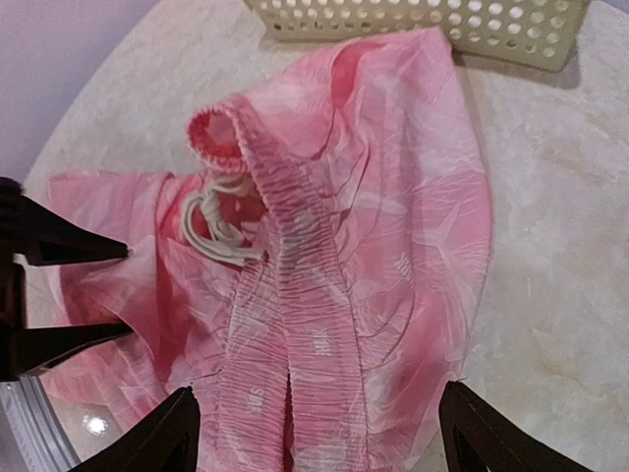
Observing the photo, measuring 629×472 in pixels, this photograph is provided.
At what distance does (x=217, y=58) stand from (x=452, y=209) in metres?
0.296

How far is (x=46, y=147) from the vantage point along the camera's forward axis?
1.417 ft

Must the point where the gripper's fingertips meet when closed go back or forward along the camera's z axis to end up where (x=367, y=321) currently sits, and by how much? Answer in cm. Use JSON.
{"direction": "forward", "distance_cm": 8.8}

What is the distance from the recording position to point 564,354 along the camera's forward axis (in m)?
0.150

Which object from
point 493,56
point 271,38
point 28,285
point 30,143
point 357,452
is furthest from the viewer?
point 30,143

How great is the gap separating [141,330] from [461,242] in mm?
196

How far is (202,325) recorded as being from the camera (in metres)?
0.194

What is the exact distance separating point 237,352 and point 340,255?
0.084m

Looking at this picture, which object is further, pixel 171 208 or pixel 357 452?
pixel 171 208

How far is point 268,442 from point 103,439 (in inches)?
7.72

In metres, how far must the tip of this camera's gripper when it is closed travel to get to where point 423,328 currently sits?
0.100

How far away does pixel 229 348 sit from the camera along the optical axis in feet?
0.620

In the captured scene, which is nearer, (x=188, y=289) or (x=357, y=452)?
(x=357, y=452)

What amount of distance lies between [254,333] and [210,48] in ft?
1.064

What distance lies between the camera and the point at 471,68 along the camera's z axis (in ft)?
0.735

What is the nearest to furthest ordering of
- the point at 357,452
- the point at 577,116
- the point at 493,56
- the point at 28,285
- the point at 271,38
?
the point at 357,452
the point at 577,116
the point at 493,56
the point at 271,38
the point at 28,285

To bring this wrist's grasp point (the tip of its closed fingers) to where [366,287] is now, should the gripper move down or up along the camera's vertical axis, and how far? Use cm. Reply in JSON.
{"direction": "up", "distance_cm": 2.3}

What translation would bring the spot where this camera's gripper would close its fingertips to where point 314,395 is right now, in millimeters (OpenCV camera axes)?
(-2, 34, 74)

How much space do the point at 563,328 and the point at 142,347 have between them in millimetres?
261

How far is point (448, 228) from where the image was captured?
0.604 feet

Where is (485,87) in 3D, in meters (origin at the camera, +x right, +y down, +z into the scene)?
(0.128, -0.112, 0.216)

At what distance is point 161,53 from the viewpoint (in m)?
0.377

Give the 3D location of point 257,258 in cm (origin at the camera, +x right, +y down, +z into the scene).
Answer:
(-3.5, 1.4, 19.9)

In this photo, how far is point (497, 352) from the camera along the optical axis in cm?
16.5

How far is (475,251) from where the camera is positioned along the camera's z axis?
17.8cm

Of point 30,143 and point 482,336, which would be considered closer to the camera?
point 482,336

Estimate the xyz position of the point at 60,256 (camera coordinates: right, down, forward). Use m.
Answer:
(-0.162, 0.014, 0.170)
